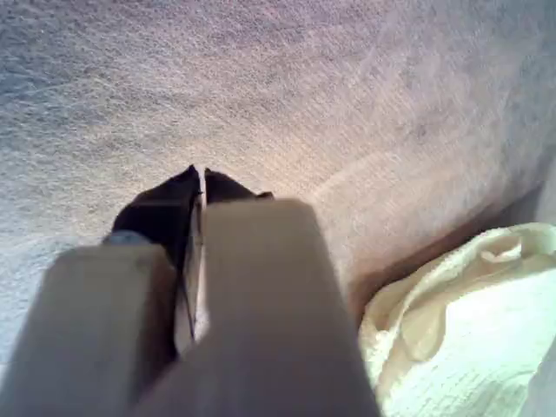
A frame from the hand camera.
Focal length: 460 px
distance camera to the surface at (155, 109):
9.0 cm
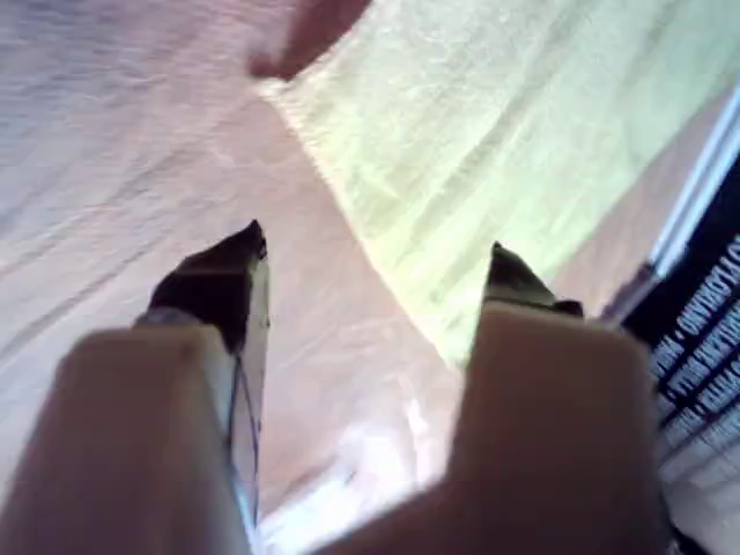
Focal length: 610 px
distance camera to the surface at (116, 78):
10.0 cm
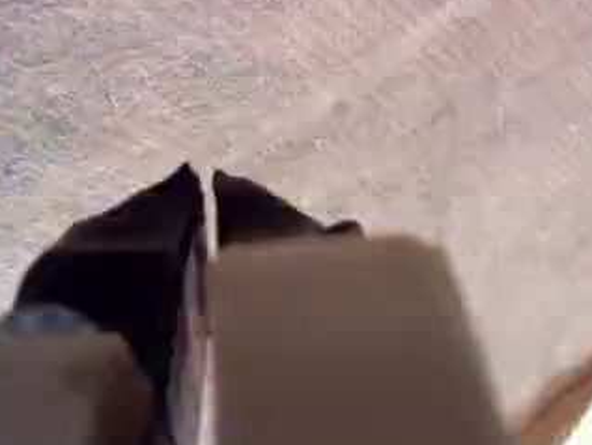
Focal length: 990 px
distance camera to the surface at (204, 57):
9.6 cm
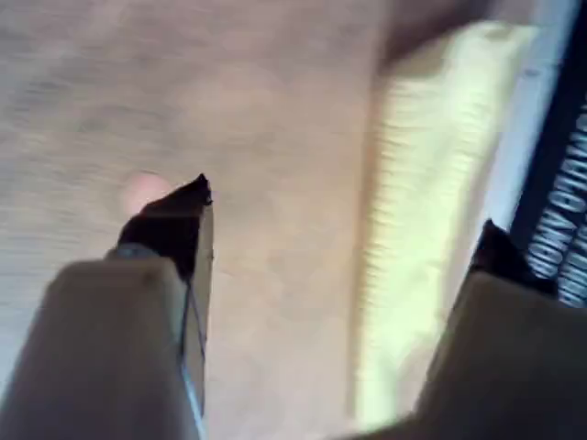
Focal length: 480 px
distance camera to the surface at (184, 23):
11.2 cm
